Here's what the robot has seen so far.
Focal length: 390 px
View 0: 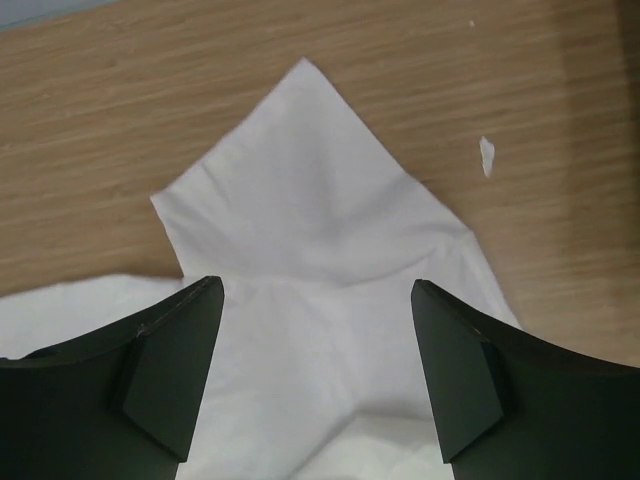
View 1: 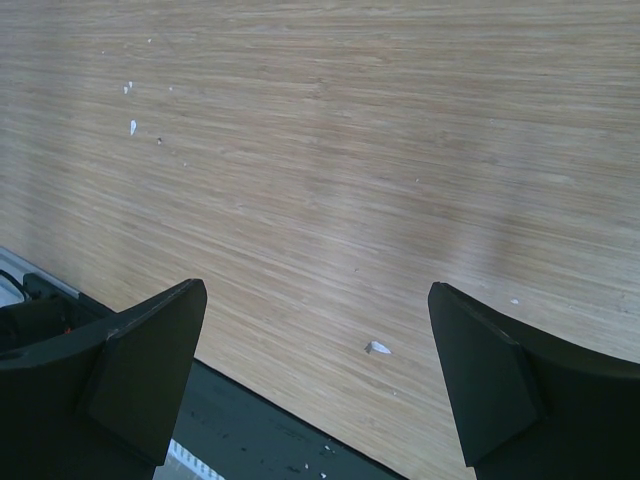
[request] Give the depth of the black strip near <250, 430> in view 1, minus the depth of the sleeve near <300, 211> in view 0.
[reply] 5.9 cm.
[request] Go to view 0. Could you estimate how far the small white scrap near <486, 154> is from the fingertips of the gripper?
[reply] 21.3 cm.
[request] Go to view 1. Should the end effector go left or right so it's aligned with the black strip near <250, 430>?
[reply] Left.
